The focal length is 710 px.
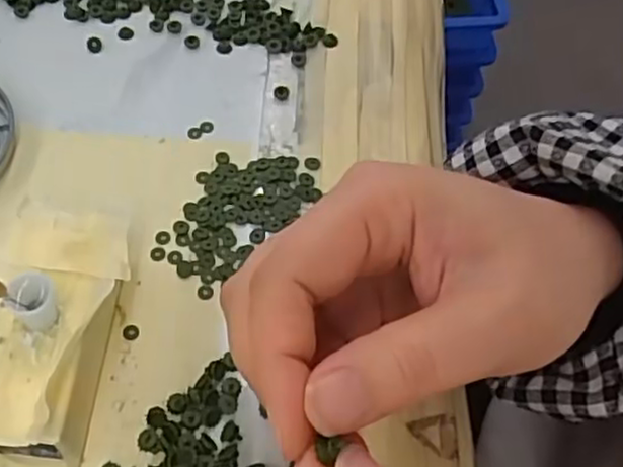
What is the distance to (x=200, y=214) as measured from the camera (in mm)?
280

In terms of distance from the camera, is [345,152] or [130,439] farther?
[345,152]

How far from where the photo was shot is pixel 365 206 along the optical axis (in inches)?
7.45

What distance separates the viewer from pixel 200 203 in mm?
284

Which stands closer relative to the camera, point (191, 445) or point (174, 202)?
point (191, 445)

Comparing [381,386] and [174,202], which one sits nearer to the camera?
[381,386]

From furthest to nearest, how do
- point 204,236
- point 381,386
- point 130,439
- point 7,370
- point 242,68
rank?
point 242,68 > point 204,236 > point 130,439 > point 7,370 > point 381,386

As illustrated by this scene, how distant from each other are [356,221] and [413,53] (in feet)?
0.579

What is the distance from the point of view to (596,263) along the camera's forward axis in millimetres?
208

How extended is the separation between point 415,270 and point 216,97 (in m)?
0.153

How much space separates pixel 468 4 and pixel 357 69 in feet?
2.529

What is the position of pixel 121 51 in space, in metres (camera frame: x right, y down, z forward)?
(-0.091, -0.087, 0.328)

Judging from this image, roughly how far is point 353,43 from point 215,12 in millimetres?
69

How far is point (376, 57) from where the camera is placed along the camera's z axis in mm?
329

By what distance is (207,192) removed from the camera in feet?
0.938

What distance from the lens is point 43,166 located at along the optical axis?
0.286 meters

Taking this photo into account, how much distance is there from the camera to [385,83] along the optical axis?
32.3 cm

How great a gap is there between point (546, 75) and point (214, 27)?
1.684m

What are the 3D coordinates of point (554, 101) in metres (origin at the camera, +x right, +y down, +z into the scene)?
(0.620, -0.341, 1.877)

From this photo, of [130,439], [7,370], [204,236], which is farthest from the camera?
[204,236]

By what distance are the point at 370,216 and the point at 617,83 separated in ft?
6.604

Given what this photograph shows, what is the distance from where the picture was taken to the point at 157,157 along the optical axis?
0.972 ft

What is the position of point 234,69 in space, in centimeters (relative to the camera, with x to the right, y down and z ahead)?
(-3.6, -7.6, 32.5)
